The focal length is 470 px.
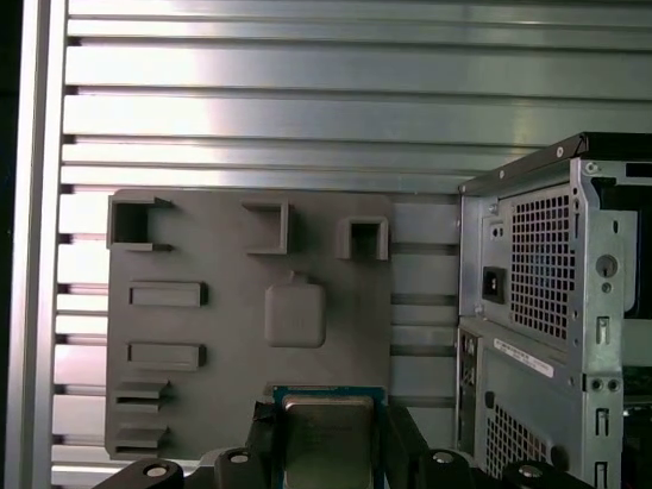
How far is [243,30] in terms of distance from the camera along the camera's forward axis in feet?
1.218

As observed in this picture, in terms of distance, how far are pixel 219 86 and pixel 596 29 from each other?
1.000ft

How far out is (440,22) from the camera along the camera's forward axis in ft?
1.232

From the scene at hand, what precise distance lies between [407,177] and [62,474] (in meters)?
0.360

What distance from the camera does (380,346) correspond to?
366 mm

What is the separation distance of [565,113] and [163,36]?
0.327m

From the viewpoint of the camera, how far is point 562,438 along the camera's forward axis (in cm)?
21.5

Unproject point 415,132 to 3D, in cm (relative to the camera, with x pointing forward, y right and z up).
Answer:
(37.4, 7.1, 8.9)

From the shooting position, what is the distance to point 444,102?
0.375m

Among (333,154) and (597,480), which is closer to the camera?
(597,480)

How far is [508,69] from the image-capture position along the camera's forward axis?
0.377 meters

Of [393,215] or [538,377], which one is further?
[393,215]

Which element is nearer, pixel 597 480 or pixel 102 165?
pixel 597 480

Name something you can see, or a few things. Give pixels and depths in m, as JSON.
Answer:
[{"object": "cpu", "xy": [328, 442], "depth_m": 0.151}]

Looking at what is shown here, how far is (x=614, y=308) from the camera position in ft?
0.658

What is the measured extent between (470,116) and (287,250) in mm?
183

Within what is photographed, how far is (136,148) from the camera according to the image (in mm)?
368

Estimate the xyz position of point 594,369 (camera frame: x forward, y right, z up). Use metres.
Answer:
(0.200, 0.112, -0.052)
